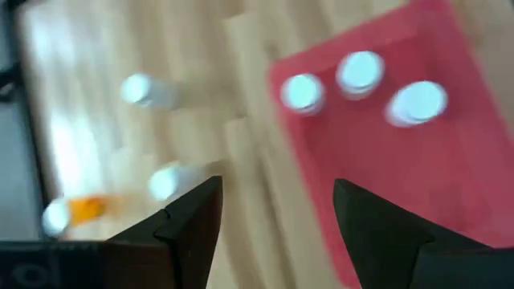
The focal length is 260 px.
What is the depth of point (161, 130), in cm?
40.1
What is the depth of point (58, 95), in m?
0.463
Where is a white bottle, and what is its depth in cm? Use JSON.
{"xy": [418, 103], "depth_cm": 23.8}
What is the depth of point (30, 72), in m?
0.481
